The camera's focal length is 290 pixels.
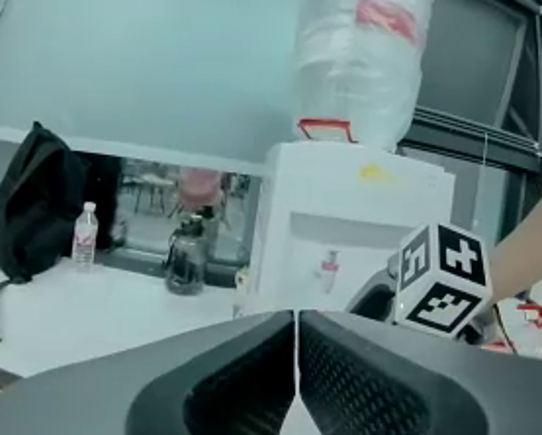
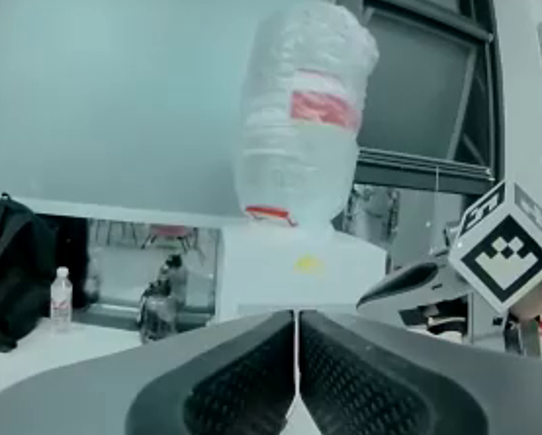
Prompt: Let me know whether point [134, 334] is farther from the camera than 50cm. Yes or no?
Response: yes

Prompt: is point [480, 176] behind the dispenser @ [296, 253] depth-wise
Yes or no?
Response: yes

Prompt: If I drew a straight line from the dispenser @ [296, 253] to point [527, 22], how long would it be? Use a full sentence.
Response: The segment joining the dispenser @ [296, 253] and point [527, 22] has a length of 181.3cm.

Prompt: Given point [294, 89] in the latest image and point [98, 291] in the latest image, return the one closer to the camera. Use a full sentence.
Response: In the depth comparison of point [294, 89] in the latest image and point [98, 291] in the latest image, the closer one is point [294, 89] in the latest image.

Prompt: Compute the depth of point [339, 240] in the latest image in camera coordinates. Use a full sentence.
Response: Measured from the camera, point [339, 240] in the latest image is 57.8cm away.

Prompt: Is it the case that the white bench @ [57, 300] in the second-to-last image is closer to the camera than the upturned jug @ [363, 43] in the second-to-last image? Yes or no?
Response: no

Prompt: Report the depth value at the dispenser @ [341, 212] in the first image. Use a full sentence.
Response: From the lens, the dispenser @ [341, 212] in the first image is about 44.5cm away.

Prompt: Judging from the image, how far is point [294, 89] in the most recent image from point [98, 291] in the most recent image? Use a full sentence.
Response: The distance from point [294, 89] in the most recent image to point [98, 291] in the most recent image is 119.3cm.

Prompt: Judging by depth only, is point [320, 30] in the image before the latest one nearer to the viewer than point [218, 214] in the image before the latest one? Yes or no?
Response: yes

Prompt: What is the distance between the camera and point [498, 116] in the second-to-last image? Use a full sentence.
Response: Point [498, 116] in the second-to-last image lies at roughly 125.3cm from the camera.

